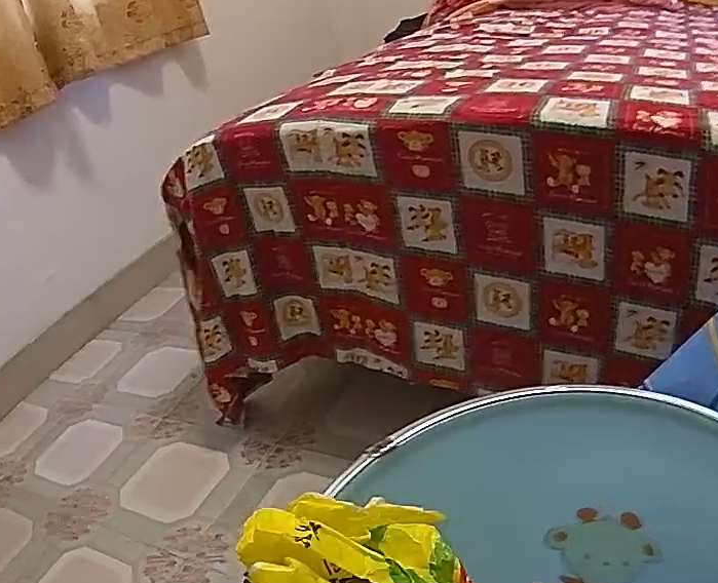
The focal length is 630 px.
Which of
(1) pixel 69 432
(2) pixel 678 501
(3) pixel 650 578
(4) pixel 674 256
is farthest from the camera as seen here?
(1) pixel 69 432

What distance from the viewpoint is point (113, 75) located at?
175.1 cm

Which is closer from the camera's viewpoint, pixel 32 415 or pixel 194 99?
pixel 32 415

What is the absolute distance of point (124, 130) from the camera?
1.810 meters

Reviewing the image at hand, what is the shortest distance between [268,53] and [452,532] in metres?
2.414

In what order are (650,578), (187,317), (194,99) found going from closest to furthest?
(650,578) < (187,317) < (194,99)

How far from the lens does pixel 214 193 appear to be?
3.190ft

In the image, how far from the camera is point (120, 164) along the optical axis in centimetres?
180.9

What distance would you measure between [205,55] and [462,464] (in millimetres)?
2128

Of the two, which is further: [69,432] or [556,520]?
[69,432]

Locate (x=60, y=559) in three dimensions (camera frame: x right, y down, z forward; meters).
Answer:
(-0.549, 0.471, 0.988)

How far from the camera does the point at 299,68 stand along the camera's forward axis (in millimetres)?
2609

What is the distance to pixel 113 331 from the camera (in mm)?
1738

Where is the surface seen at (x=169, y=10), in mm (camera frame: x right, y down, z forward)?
(-567, -933, 1841)

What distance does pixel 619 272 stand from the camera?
735mm

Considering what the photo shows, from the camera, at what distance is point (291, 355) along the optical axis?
107.8cm

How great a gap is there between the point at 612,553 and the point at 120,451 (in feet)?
3.809

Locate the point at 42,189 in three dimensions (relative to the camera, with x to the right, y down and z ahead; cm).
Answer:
(-84.0, -31.7, 156.7)

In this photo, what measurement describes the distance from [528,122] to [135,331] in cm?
132.1

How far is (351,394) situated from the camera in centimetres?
125.0

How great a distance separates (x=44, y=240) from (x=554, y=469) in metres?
1.625

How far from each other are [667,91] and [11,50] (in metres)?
1.407

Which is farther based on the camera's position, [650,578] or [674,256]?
[674,256]
